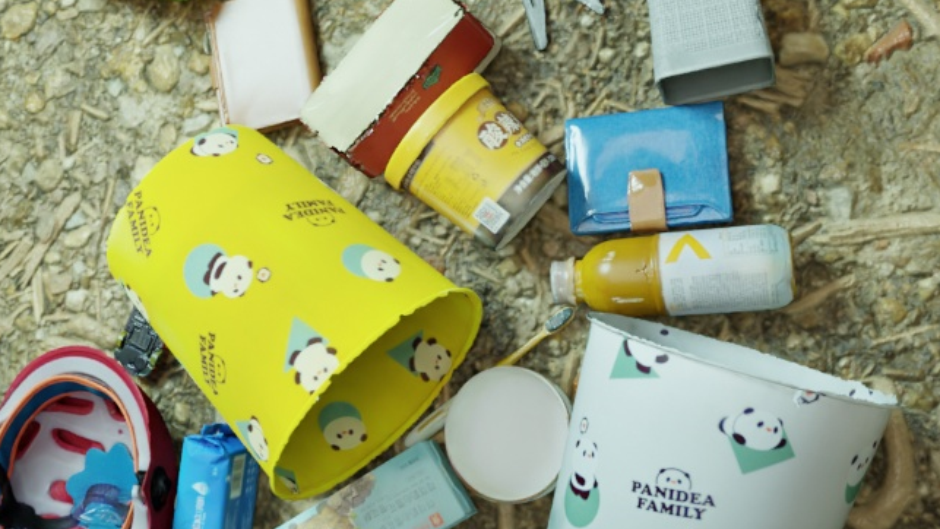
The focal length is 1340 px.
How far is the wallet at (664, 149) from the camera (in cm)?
111.9
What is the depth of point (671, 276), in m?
1.056
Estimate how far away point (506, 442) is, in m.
1.091
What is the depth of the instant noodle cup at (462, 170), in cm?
113.3
